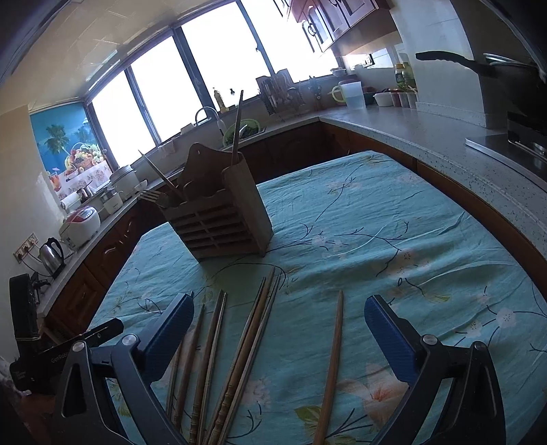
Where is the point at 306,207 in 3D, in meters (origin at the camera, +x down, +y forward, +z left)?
(-0.045, 0.358, -0.050)

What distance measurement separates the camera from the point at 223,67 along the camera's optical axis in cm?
161.0

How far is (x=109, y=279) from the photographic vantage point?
3.030 feet

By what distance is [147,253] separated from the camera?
18.44 inches

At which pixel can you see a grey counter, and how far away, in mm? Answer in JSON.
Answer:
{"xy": [427, 134], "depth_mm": 332}

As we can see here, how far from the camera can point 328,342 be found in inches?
6.38

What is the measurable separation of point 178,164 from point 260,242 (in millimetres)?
1995

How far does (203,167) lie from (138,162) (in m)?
2.037

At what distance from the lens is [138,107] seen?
1637 millimetres

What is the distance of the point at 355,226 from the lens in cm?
27.3

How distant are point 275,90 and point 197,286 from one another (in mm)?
1518

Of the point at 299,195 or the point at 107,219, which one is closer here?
the point at 299,195

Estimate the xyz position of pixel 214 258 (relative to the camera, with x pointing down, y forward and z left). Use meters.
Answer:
(0.041, 0.335, 0.104)

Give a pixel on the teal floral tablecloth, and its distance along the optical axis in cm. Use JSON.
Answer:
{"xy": [392, 246], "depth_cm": 21.5}

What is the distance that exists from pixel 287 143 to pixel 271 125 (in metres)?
0.329

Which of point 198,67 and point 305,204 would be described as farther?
point 198,67

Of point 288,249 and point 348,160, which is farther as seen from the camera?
point 348,160

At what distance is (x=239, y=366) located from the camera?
16.7cm

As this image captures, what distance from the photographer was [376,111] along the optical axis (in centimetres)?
71.0

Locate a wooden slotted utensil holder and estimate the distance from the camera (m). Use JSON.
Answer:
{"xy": [222, 215], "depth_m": 0.266}
